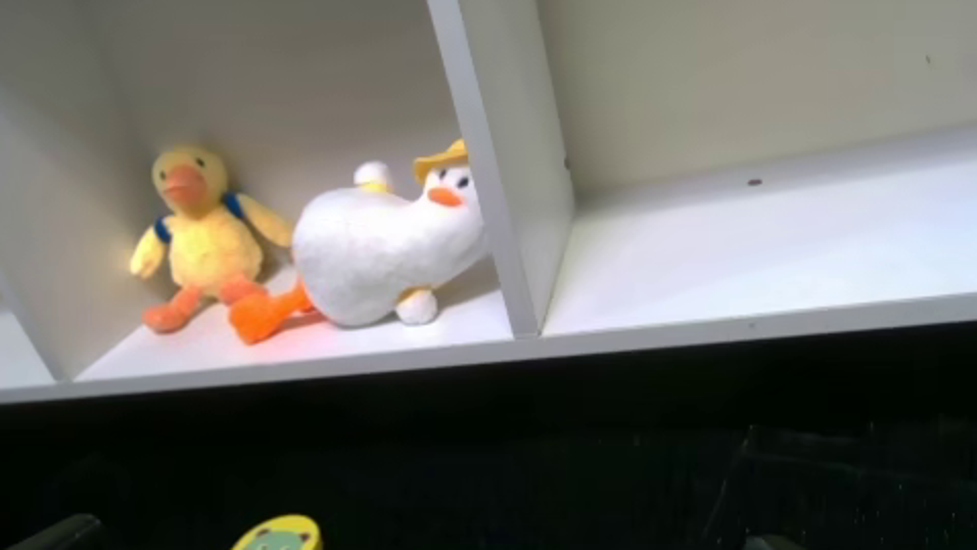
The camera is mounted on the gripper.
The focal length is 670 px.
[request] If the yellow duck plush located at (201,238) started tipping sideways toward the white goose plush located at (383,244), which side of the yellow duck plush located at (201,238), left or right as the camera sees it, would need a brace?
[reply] right
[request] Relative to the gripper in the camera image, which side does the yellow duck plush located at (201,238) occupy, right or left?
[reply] left
